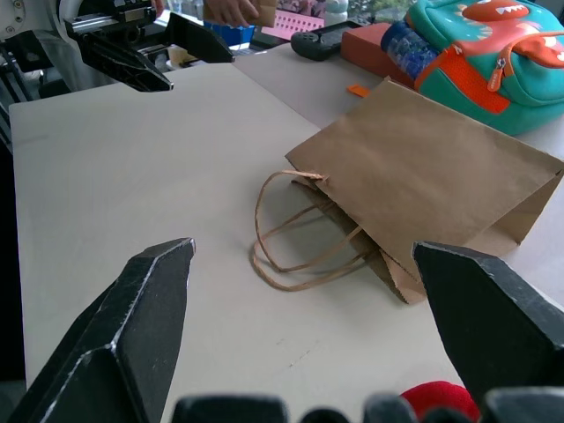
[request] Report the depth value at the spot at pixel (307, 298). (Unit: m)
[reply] 0.283 m
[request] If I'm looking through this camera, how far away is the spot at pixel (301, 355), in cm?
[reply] 25.0 cm
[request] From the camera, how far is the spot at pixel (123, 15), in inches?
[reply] 10.2 in
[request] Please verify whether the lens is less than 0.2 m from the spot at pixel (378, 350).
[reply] No
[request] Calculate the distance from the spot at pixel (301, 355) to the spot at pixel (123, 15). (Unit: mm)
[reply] 286 mm
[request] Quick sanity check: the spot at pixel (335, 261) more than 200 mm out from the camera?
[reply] Yes
